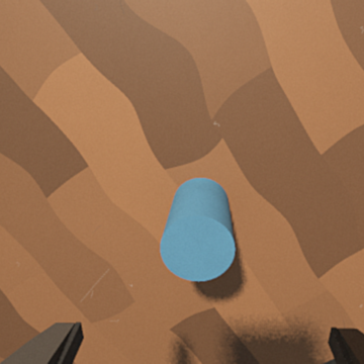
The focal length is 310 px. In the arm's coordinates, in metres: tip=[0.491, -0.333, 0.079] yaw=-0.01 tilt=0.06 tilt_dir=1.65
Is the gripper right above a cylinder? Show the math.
Cylinder: pixel (198, 232)
Spot straight below the gripper: (207, 244)
Gap right in the picture: about -0.005 m
Gap up in the picture: about 0.007 m
Picture right, in the arm's axes = (cos(yaw), sin(yaw)) = (cos(-0.01), sin(-0.01)) = (1.000, -0.010)
Picture up, in the arm's axes = (-sin(yaw), cos(yaw)) = (0.010, 1.000)
Move = gap right * picture right + gap up * picture up = -0.005 * (1.000, -0.010) + 0.007 * (0.010, 1.000) = (-0.005, 0.007) m
New position = tip + move = (0.491, -0.333) + (-0.005, 0.007) = (0.486, -0.326) m
Length of the move = sqrt((-0.005)^2 + 0.007^2) = 0.009 m
Lined up (within 0.02 m)? 0.009 < 0.02, so yes
